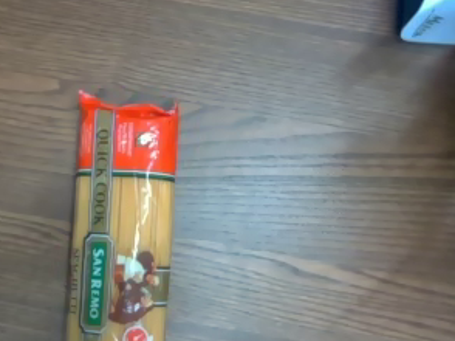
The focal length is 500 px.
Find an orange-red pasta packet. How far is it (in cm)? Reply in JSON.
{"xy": [127, 151], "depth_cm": 41.8}
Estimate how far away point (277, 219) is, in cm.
44.8
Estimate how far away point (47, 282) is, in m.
0.442
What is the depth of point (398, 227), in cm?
44.9
